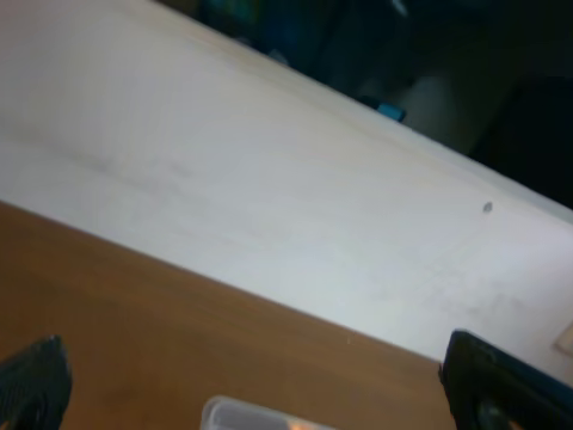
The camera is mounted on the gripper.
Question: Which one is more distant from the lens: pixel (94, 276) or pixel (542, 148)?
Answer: I'd go with pixel (542, 148).

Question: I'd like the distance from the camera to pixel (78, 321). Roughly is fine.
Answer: 47 centimeters.

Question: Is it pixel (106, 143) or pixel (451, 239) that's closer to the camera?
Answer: Pixel (106, 143) is the nearer one.

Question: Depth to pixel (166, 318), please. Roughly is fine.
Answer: It's roughly 56 centimeters from the lens.

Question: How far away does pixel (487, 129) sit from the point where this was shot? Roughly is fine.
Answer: Looks like 74 centimeters.

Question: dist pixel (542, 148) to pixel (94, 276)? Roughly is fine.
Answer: Looks like 82 centimeters.

